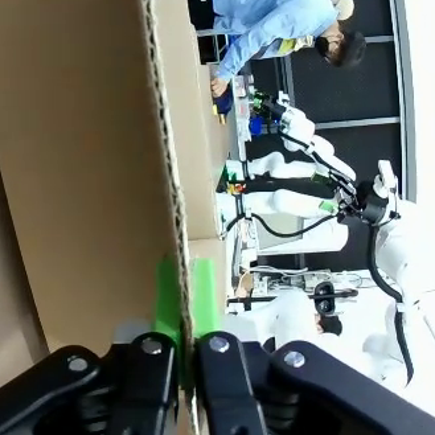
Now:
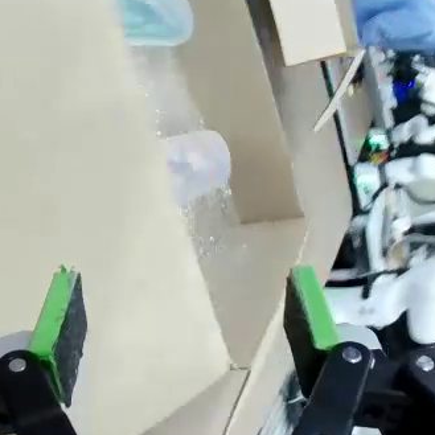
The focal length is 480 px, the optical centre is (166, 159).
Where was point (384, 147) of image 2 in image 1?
[240, 178]
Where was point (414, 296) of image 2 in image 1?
[280, 325]
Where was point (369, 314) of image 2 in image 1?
hidden
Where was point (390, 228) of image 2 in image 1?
[240, 257]
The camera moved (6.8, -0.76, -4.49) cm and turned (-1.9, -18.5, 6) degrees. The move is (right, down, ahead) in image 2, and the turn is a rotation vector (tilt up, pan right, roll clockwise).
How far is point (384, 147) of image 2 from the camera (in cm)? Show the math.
Match in image 1: (240, 178)
Lens distortion: too large to triangulate
Depth by eye: about 267.8 cm
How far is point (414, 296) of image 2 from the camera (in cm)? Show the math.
Match in image 1: (280, 325)
Lens distortion: too large to triangulate
Depth by eye: about 106.4 cm
